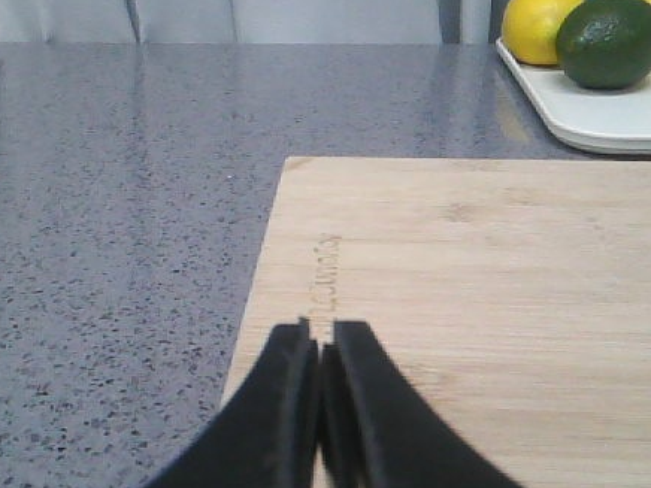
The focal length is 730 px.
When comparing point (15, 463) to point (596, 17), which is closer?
point (15, 463)

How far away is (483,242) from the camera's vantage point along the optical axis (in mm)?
290

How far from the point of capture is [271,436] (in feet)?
0.27

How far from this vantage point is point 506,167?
14.10 inches

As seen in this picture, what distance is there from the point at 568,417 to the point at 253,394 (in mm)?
135

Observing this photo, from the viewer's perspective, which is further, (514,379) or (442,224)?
(442,224)

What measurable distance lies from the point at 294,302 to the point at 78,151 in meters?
0.23

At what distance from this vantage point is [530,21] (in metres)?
0.55

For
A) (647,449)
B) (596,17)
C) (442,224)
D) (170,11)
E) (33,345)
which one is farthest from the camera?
(170,11)

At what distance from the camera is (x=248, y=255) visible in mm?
313

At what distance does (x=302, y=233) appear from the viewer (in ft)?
0.97

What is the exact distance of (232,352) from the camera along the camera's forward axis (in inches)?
9.98

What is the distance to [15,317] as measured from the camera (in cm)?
27.4

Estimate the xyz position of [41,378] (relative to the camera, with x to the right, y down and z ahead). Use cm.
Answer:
(-9.3, 4.4, 24.2)

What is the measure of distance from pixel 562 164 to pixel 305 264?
160 mm

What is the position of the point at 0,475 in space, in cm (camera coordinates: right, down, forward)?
(-8.9, 6.3, 20.5)

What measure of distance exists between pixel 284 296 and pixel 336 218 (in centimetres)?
6.3

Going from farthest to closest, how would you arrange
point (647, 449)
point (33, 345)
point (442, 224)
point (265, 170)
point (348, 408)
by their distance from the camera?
point (265, 170) → point (442, 224) → point (33, 345) → point (647, 449) → point (348, 408)

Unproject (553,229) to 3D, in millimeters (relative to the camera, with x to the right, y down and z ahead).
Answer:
(93, -6, 301)

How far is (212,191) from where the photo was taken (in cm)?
37.3

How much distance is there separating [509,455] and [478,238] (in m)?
0.12

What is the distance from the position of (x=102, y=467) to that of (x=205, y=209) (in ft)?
0.55

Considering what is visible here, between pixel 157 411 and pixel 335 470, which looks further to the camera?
pixel 157 411
